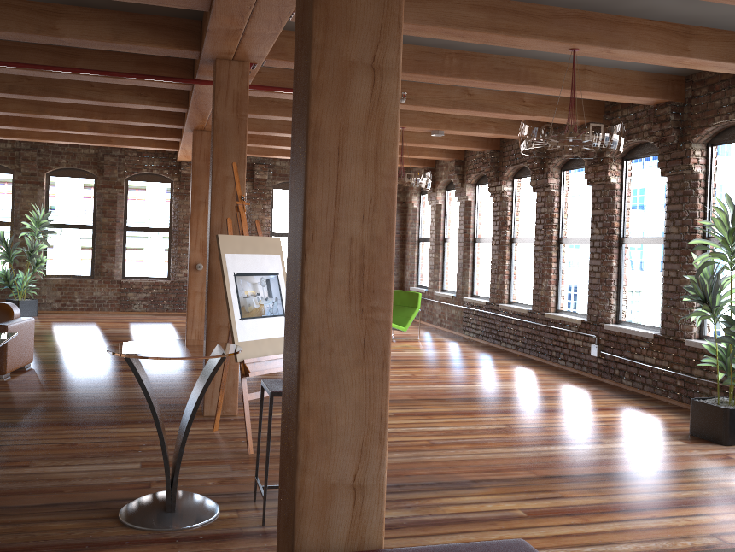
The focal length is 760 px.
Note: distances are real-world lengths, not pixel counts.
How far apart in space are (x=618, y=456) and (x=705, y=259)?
1893 millimetres

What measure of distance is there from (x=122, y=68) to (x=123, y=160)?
7.75 m

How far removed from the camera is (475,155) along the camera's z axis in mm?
12895

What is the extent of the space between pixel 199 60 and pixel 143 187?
917 centimetres

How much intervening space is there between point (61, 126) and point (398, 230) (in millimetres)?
7483

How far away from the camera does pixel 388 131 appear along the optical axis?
233cm

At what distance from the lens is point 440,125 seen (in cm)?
1012

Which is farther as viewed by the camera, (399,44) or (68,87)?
(68,87)

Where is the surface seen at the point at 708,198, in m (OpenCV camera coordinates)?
(3.49, -0.79, 7.66)

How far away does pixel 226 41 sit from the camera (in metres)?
5.89

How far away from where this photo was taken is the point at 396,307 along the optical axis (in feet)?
42.1

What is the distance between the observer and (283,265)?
614cm

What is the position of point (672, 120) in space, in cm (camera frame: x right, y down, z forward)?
(313, -159, 770)

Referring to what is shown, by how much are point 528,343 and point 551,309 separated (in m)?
0.72

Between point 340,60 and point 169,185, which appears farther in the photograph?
point 169,185

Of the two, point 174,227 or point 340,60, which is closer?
point 340,60

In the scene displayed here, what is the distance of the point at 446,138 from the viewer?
1171cm

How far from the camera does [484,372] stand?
9501mm

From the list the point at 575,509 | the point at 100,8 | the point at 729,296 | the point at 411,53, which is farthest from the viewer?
the point at 729,296

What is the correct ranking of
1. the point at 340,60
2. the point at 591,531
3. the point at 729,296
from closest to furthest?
the point at 340,60
the point at 591,531
the point at 729,296

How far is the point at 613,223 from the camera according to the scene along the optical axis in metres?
9.10

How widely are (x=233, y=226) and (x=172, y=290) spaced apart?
367 inches

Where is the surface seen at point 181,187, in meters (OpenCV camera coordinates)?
(-3.77, -1.79, 15.32)
